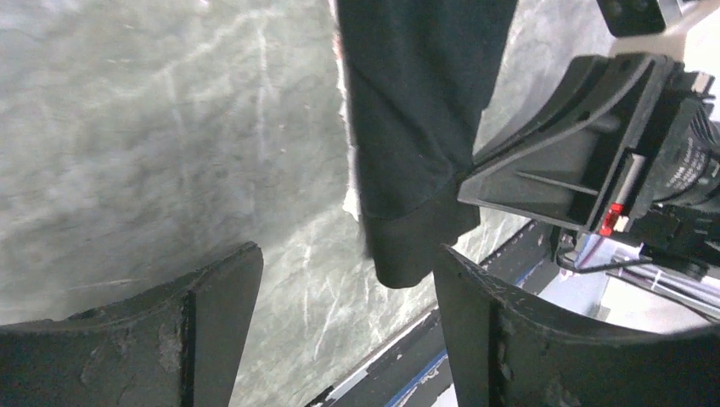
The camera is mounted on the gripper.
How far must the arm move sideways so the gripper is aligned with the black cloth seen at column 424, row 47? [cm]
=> 3.4 centimeters to the right or so.
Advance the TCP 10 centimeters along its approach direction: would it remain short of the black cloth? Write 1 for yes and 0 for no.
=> 0
